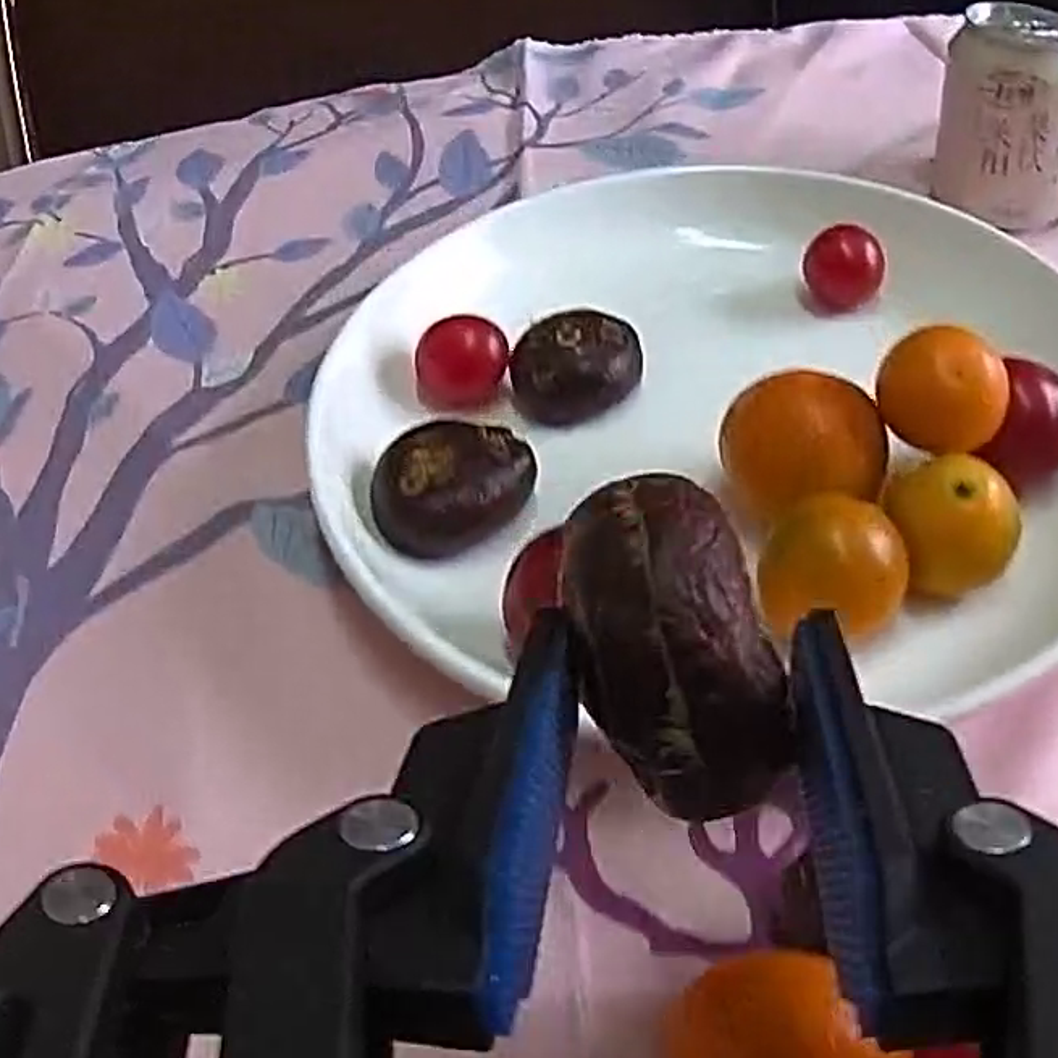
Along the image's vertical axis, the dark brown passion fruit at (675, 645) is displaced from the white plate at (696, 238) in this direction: down.
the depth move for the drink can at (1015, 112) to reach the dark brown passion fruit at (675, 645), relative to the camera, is closer
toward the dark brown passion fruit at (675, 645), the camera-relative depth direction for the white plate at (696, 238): closer
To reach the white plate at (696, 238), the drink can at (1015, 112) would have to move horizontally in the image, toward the left.
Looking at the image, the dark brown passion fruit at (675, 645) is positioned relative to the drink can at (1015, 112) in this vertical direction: down.
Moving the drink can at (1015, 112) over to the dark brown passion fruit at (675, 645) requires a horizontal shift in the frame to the left.
